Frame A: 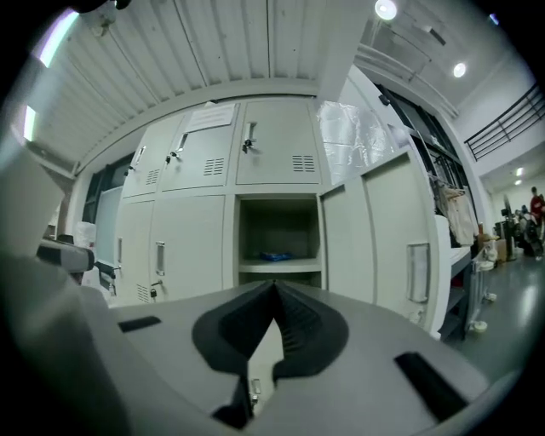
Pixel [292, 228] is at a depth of 74 centimeters.
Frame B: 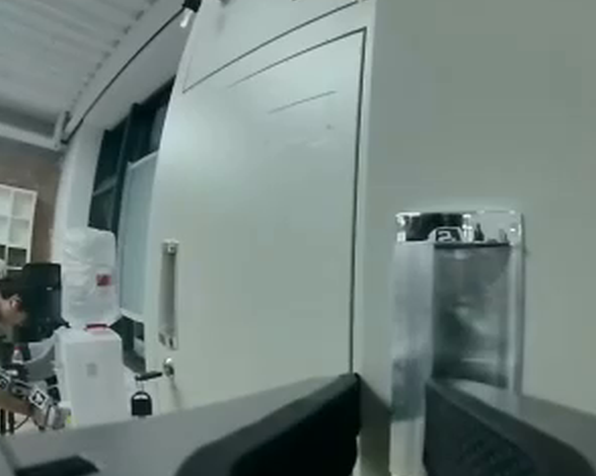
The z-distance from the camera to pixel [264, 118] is 24 centimeters.
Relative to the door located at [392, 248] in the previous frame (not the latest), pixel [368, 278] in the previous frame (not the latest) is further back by 3 centimeters.
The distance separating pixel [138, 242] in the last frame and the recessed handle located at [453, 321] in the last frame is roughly 274 centimeters.
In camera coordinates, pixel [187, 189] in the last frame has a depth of 32 centimeters.
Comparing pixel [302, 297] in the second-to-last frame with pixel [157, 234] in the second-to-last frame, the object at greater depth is pixel [157, 234] in the second-to-last frame.
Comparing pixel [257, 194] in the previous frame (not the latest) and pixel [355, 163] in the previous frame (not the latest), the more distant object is pixel [355, 163] in the previous frame (not the latest).
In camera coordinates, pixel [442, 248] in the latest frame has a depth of 14 centimeters.
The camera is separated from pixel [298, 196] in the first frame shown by 37 centimeters.
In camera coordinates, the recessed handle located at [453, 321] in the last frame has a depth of 13 centimeters.
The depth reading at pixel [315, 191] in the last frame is 20 centimeters.
